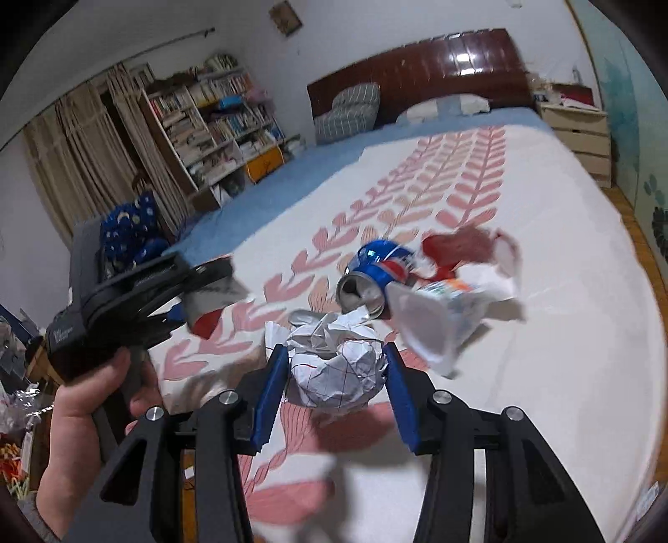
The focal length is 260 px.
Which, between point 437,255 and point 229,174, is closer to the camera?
point 437,255

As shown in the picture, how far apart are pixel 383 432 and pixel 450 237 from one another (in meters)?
0.162

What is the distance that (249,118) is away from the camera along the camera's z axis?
2.154m

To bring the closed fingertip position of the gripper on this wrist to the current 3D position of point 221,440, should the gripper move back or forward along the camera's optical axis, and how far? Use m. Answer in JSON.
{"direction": "back", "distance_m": 0.071}

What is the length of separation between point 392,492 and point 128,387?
18.7 centimetres

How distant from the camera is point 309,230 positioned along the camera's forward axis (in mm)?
557

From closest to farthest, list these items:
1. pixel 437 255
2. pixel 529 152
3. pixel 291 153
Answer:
pixel 437 255 < pixel 529 152 < pixel 291 153

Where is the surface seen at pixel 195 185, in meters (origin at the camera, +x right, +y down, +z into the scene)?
(-1.202, -0.865, 1.860)

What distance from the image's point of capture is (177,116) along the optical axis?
1548 millimetres

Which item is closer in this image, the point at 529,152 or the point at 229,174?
the point at 529,152

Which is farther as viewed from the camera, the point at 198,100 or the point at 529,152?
the point at 198,100

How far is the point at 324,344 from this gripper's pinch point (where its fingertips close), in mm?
9

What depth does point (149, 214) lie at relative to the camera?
4.489ft

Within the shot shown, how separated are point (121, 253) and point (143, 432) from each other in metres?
1.845

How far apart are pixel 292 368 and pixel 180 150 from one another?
7.723 ft

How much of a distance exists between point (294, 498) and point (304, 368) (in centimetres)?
9.2

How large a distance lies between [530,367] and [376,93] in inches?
80.86

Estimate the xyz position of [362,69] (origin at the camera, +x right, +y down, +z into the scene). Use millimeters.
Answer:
(221, -1739, 1522)

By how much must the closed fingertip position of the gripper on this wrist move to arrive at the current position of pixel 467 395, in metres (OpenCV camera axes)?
(0.084, 0.034, 0.009)

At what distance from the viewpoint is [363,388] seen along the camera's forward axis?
111 mm

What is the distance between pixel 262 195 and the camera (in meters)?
1.184

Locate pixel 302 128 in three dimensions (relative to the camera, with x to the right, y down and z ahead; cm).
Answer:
(-33.7, -164.0, 231.2)

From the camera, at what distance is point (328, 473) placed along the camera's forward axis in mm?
125

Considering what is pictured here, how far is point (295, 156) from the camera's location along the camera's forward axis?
2336 millimetres

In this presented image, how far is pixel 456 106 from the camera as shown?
1117 millimetres

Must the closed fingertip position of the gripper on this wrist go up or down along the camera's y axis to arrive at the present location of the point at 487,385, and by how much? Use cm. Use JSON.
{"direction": "down", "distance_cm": 2.8}

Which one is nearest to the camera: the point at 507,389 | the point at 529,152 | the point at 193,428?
the point at 193,428
